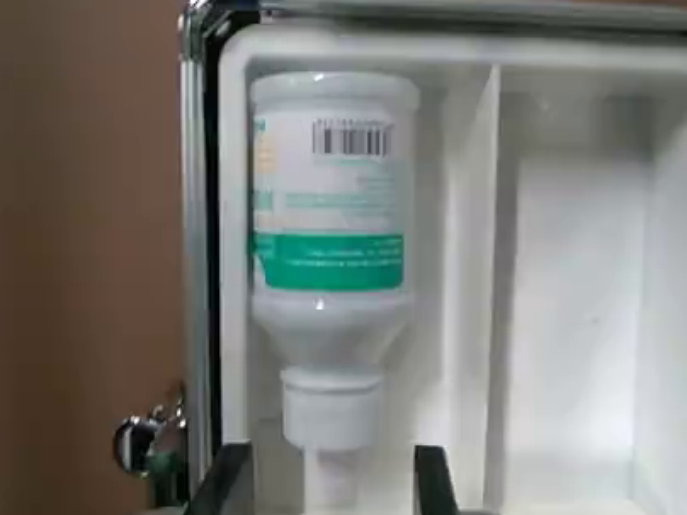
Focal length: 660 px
In terms of depth, which comes first from the camera: the point at <157, 255> or the hydrogen peroxide bottle near <325, 230>?
The hydrogen peroxide bottle near <325, 230>.
Along the viewing direction, how far away is the point at <626, 73>? No need to be exact. Spell it out.
Eighteen centimetres.
So how far away from us is the point at <499, 393> in this picture? No need to be exact. Spell it out.
Twenty-one centimetres.
is the point at <451, 509> behind the point at <476, 26> depth-wise
Reply YES or NO.
NO.
